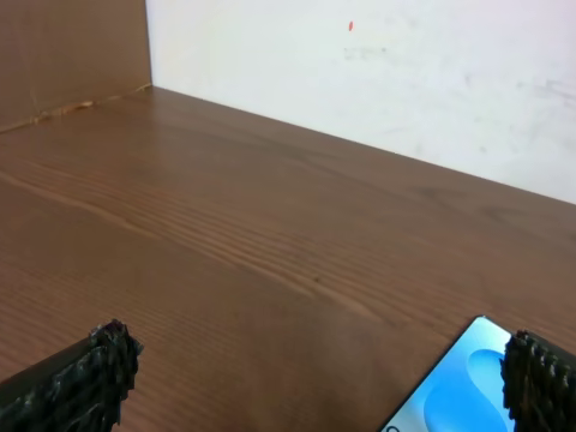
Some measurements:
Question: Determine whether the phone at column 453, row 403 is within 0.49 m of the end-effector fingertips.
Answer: Yes

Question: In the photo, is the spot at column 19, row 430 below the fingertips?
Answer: Yes

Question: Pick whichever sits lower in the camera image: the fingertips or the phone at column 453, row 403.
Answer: The phone at column 453, row 403

